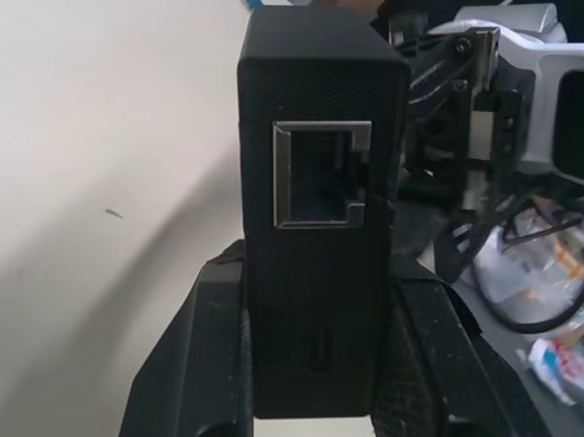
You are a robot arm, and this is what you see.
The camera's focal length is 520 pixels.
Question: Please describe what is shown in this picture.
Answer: A black device with a metal-rimmed port is positioned between dark gripper fingers in front of a pale surface, with mechanical parts, a cable and blurred clutter visible on the right.

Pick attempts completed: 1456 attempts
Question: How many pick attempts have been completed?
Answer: 1456 attempts

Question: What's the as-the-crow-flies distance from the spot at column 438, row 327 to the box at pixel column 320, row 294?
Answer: Approximately 17 mm.

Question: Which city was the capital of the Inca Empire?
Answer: Cusco

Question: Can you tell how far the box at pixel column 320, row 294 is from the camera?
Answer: 76 mm from the camera.

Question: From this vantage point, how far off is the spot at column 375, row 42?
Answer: It's about 76 mm away.

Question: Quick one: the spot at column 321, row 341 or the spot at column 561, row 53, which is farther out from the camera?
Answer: Probably the spot at column 561, row 53.

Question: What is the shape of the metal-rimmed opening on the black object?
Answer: Roughly rectangular

